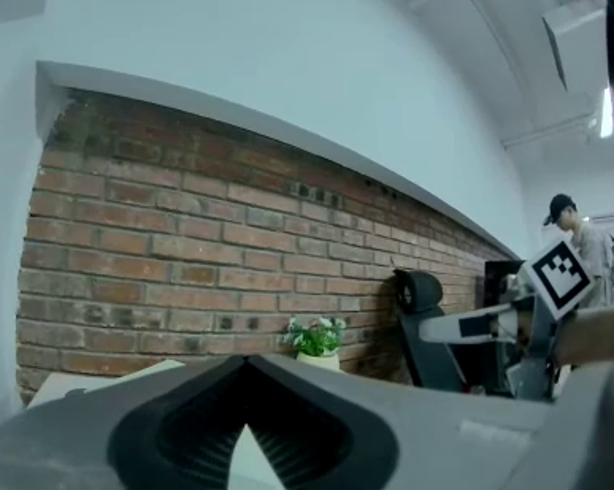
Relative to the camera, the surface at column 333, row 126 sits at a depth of sixty-four centimetres.
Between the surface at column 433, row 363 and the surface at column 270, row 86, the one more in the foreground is the surface at column 270, row 86.
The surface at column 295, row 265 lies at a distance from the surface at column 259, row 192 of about twenty-four centimetres.
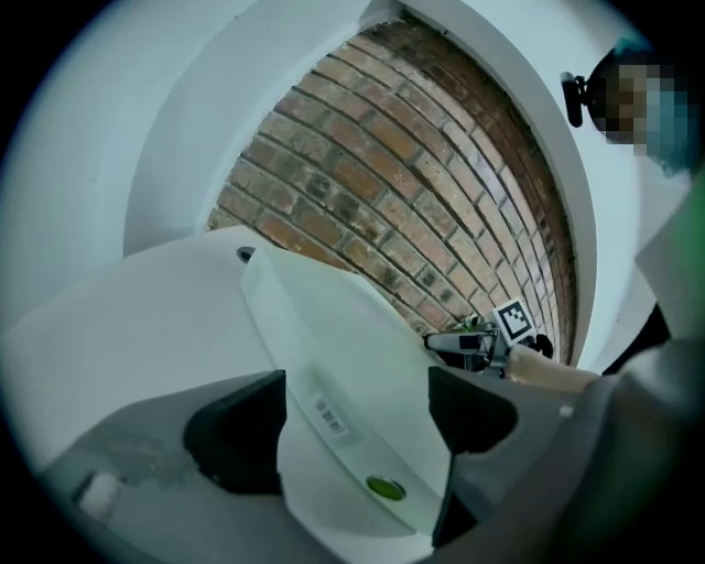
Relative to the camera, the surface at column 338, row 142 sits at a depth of twenty-six centimetres.
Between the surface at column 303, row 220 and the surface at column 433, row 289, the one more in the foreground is the surface at column 303, row 220.
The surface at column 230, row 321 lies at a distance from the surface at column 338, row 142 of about thirty-four centimetres.
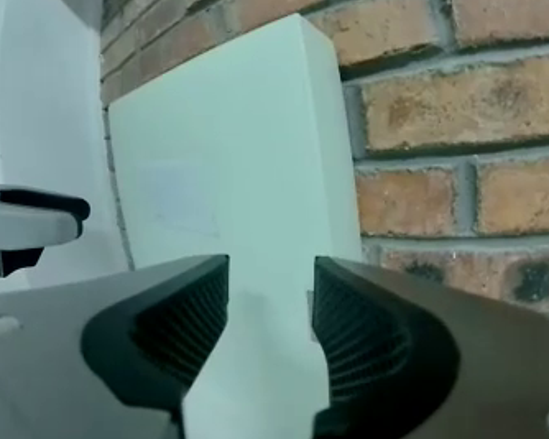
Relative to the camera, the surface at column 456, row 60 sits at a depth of eleven centimetres.
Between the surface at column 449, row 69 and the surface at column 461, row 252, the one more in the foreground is the surface at column 449, row 69.
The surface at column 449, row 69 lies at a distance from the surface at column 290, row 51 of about ten centimetres.
